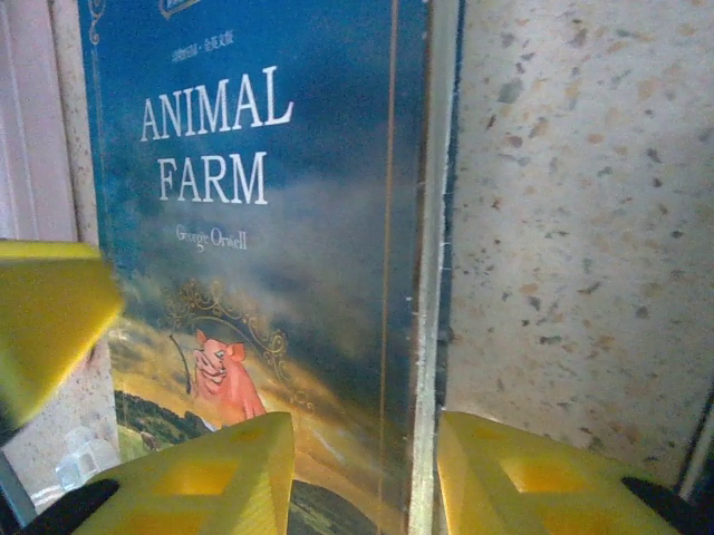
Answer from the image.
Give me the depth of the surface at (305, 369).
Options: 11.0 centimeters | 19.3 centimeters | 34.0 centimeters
11.0 centimeters
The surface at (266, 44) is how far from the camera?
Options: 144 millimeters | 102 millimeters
102 millimeters
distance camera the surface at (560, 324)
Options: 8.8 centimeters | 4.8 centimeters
8.8 centimeters
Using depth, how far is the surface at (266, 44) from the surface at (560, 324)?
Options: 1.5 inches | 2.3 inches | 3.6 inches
3.6 inches
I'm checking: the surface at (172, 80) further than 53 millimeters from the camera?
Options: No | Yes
Yes
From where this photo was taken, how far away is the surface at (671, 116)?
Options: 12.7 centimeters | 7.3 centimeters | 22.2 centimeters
7.3 centimeters
